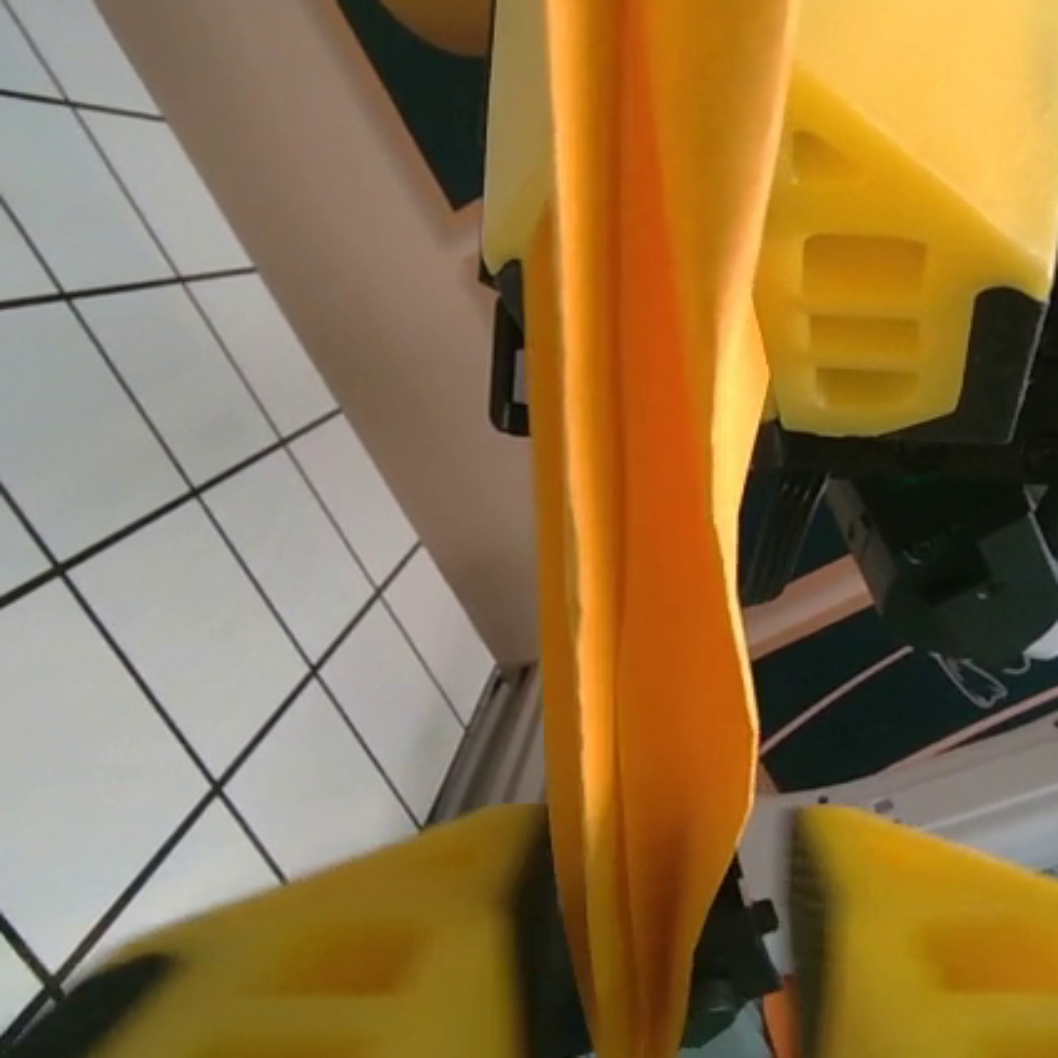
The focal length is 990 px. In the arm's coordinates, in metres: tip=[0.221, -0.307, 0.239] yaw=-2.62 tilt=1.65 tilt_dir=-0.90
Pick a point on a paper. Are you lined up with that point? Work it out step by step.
Paper: pixel (642, 512)
Going straight down, the gripper lands: left of the picture
Offset right in the picture ~ -0.039 m (measured parallel to the ground, though from here the point appears right of the landing spot)
Offset up in the picture ~ -0.027 m
Picture right, in the arm's axes = (cos(yaw), sin(yaw)) = (cos(-2.62), sin(-2.62)) = (-0.867, -0.498)
Picture up, in the arm's axes = (-sin(yaw), cos(yaw)) = (0.498, -0.867)
Move = offset right * picture right + offset up * picture up = -0.039 * (-0.867, -0.498) + (-0.027) * (0.498, -0.867) = (0.020, 0.043) m
Goal = tip + move = (0.221, -0.307) + (0.020, 0.043) = (0.241, -0.264) m
Distance to move = sqrt(0.020**2 + 0.043**2) = 0.047 m
Lined up (within 0.02 m)? 0.047 >= 0.02, so no
